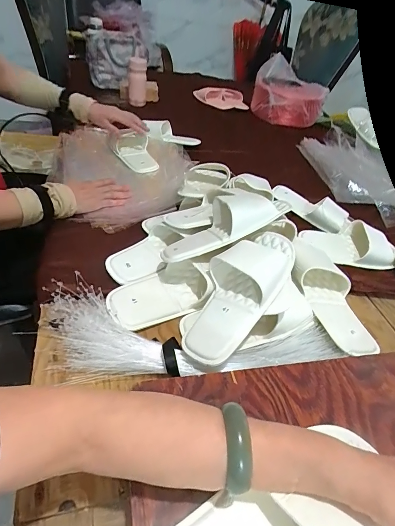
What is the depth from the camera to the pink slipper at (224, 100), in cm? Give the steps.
Edges: (193, 95), (243, 99)
Physical size parallel to the image plane ≈ 24.1 cm
Size in the image = √((243 - 193)² + (99 - 95)²) = 50 px
Focal length ≈ 320 px
Depth = focal length × physical size / size in the image = 320 × 24.1 / 50 = 154.2 cm
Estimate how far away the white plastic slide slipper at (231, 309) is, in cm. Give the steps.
Edges: (282, 237), (192, 359)
Physical size parallel to the image plane ≈ 22.0 cm
Size in the image = √((282 - 192)² + (359 - 237)²) = 152 px
Depth = focal length × physical size / size in the image = 320 × 22.0 / 152 = 46.3 cm
